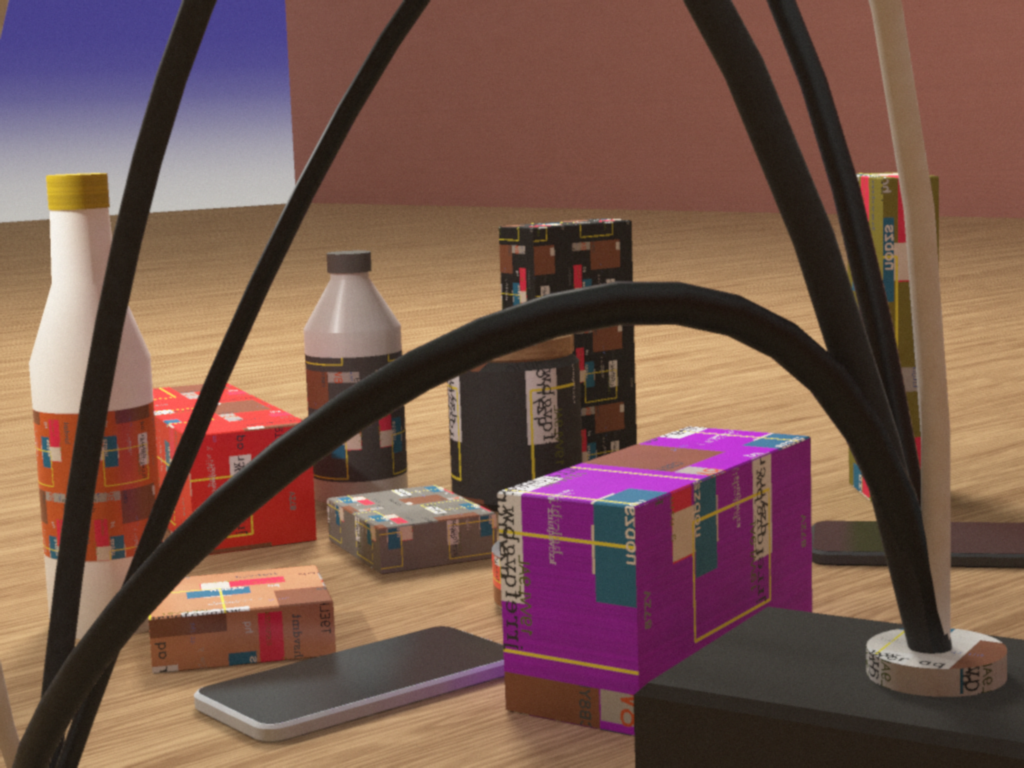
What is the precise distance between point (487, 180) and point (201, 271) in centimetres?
222.5

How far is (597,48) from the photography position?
15.863 feet

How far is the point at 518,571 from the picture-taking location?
0.712 m

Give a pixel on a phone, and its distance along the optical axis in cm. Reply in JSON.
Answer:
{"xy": [352, 683], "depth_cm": 74.5}

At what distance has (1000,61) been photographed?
3.839 metres

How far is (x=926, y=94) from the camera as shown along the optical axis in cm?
400.2

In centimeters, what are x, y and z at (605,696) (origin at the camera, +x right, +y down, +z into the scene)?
(3.8, 12.8, 69.6)

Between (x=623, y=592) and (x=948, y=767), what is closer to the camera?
(x=948, y=767)

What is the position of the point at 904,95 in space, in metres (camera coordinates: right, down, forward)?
(0.065, -0.048, 0.281)

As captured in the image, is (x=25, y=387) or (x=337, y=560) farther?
(x=25, y=387)

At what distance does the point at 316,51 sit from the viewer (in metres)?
5.912

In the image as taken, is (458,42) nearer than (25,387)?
No

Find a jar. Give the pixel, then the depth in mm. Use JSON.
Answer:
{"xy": [515, 420], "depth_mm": 1086}

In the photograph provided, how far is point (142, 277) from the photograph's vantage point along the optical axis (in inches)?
120.81

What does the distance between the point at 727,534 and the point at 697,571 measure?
0.030 metres

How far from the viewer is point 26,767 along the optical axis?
13.74 inches

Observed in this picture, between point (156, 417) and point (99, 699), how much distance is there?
2.148 ft

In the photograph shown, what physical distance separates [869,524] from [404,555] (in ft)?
0.899

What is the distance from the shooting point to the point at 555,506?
696mm
